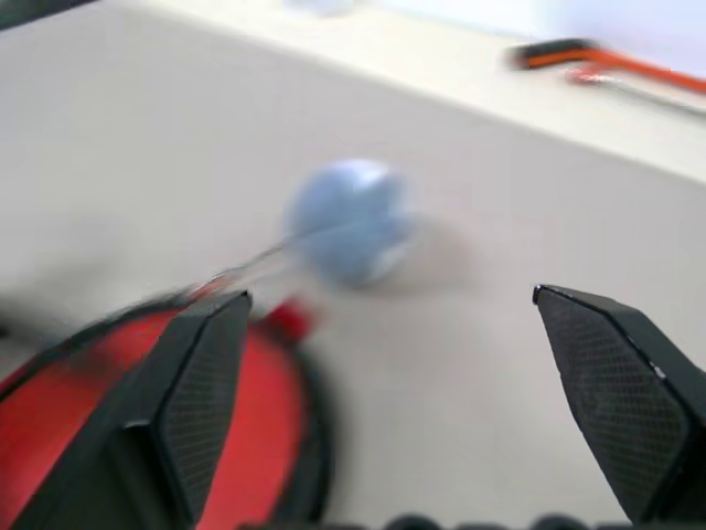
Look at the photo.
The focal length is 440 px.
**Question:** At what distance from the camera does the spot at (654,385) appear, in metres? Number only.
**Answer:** 0.066

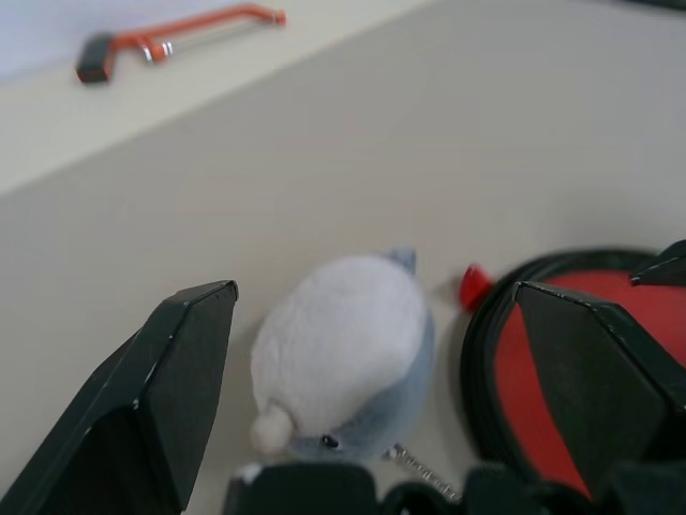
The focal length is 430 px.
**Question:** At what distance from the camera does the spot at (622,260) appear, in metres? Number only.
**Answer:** 0.219

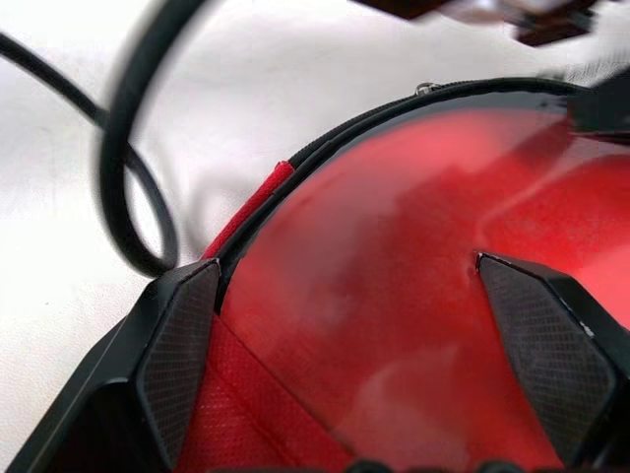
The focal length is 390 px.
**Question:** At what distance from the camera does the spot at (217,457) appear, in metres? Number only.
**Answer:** 0.076

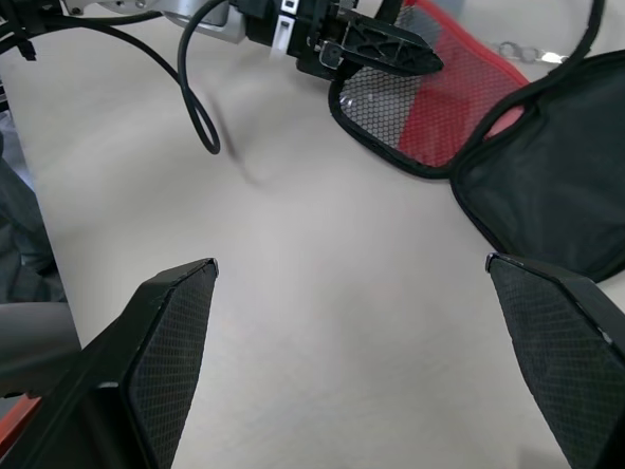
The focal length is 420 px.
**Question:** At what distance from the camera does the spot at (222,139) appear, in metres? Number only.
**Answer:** 0.311

